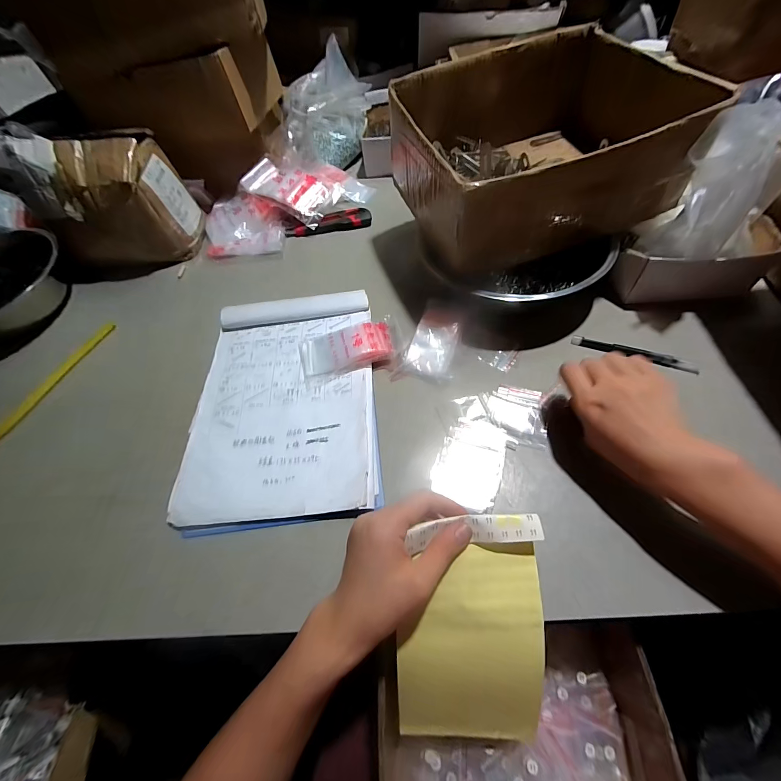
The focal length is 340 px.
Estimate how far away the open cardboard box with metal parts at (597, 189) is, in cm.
45.0
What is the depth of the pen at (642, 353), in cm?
42.3
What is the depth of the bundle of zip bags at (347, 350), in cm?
45.2
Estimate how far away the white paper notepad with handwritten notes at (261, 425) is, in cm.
42.4
